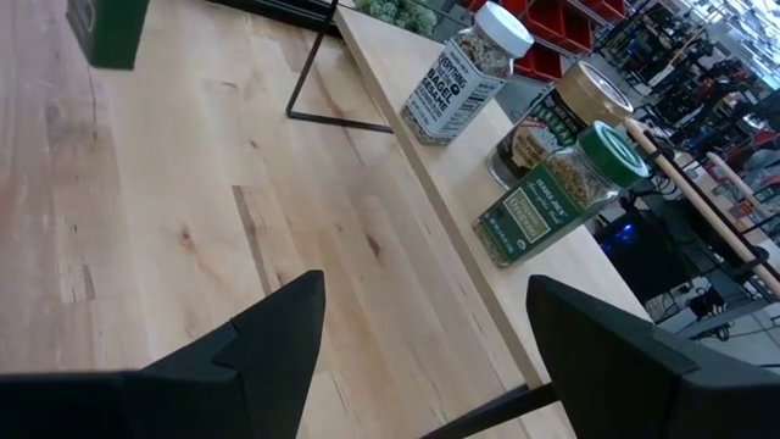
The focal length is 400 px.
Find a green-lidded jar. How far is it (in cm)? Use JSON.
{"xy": [578, 178], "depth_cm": 23.6}
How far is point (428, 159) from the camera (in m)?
0.321
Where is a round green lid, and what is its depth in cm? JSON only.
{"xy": [616, 159], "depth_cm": 22.2}
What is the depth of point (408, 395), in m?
0.355
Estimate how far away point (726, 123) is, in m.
2.392
